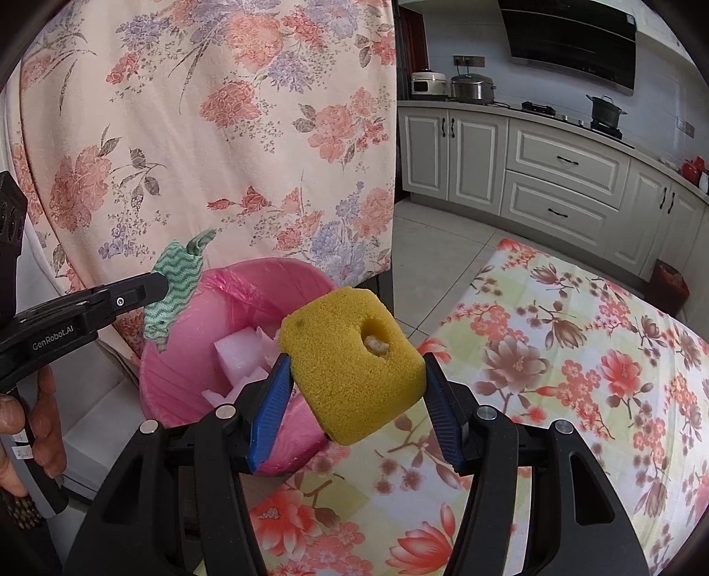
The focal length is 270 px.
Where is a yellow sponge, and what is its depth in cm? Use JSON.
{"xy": [353, 388], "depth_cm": 10.4}
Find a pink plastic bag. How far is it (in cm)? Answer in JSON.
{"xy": [252, 293], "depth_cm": 35.1}
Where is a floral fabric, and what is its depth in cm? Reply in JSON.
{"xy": [158, 122], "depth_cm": 22.8}
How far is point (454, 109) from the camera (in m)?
1.285
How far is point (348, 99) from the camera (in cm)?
41.4
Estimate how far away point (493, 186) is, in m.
1.428
